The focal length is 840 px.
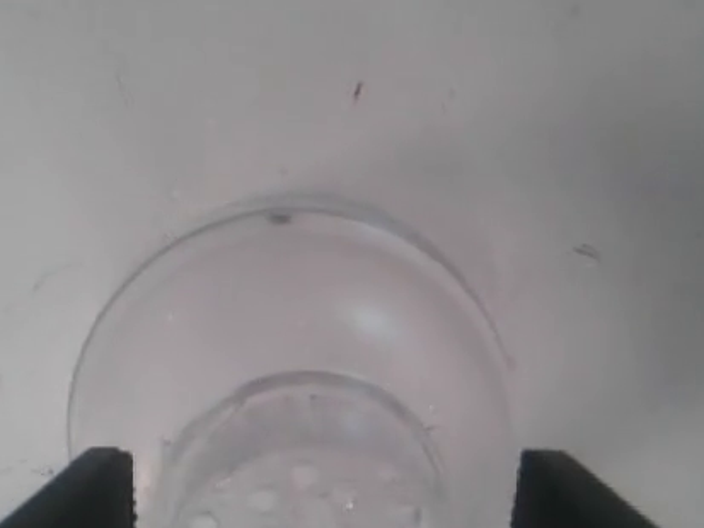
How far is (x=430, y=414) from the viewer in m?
0.183

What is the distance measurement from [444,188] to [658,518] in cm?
8.9

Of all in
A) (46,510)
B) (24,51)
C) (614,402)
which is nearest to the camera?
(46,510)

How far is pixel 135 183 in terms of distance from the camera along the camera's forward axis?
17.1cm

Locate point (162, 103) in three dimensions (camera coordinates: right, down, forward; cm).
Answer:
(-3.9, -3.3, 17.0)

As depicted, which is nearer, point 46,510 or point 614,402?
point 46,510

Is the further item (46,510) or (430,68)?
(430,68)

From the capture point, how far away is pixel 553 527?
0.336 ft

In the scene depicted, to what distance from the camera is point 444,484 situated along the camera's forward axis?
0.183 meters

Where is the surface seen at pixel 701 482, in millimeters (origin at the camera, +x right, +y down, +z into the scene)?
(78, 49, 192)

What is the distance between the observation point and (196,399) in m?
0.177

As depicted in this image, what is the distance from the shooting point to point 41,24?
6.52 inches

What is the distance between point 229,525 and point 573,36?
0.390 feet

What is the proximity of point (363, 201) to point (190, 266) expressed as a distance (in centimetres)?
3.9

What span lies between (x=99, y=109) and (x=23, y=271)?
0.037 m

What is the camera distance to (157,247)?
17.3 centimetres

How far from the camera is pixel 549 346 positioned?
0.607 ft

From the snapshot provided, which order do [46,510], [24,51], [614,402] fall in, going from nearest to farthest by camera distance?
[46,510] < [24,51] < [614,402]

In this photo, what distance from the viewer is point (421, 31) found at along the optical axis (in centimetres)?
17.4

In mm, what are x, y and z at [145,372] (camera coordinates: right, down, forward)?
(-44, 23, 175)

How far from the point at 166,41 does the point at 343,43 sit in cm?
3.6

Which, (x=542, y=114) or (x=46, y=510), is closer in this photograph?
(x=46, y=510)

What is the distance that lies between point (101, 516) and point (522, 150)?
117 mm
